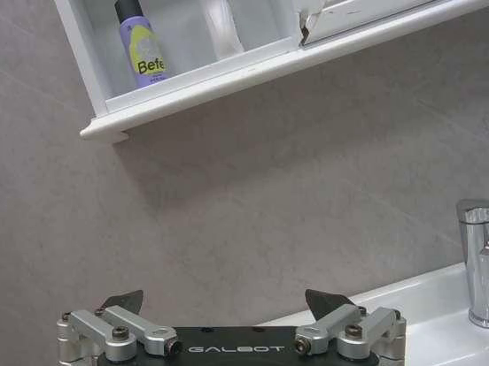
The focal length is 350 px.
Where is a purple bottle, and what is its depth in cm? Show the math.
Position in the image: (139, 45)
Edges: (124, 45), (154, 35)
Span in pixels = sqrt((154 - 124)^2 + (45 - 35)^2) = 32 px
True span: about 3.2 cm
Depth = focal length * true span / span in pixels = 350 * 3.2 / 32 = 35.0 cm
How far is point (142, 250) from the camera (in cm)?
42.4
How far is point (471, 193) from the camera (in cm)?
38.2
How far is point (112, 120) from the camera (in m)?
0.319
